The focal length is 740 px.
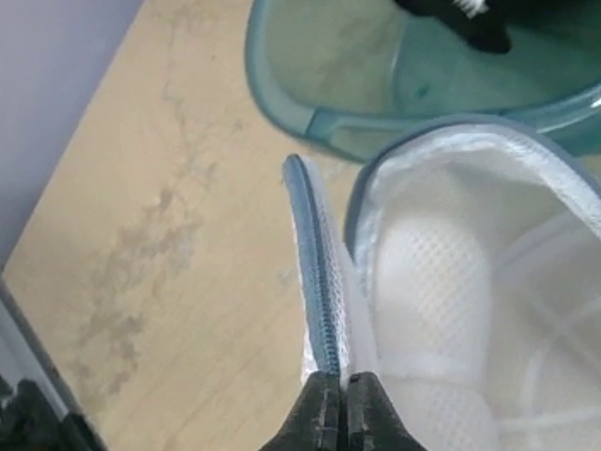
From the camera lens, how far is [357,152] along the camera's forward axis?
13.20 inches

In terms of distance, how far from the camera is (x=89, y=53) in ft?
2.371

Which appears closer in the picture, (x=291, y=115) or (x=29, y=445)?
(x=291, y=115)

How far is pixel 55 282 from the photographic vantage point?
0.642 metres

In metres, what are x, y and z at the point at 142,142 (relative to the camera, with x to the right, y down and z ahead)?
(-0.125, -0.064, 0.612)

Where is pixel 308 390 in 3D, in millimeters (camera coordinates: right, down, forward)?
(1, 29, 127)

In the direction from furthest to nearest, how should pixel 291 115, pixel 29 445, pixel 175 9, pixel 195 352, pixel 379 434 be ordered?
1. pixel 175 9
2. pixel 29 445
3. pixel 195 352
4. pixel 291 115
5. pixel 379 434

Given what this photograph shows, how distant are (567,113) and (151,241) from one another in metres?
0.369

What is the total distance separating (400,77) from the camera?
0.438 metres

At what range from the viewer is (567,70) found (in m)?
0.362

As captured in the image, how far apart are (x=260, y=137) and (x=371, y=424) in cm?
41.4

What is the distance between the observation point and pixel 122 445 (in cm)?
50.9

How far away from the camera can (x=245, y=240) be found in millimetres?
488

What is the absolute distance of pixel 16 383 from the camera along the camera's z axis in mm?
625

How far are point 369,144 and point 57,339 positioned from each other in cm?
38.9

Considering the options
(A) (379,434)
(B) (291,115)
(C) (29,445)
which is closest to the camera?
(A) (379,434)

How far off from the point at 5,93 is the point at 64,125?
0.193ft

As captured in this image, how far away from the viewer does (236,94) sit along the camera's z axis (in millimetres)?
545

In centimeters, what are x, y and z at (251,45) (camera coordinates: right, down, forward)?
(-2.4, -9.2, 39.8)

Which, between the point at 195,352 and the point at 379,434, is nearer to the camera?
the point at 379,434

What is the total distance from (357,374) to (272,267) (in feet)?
1.072

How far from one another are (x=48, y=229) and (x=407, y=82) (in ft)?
1.269

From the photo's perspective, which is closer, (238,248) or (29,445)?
(238,248)
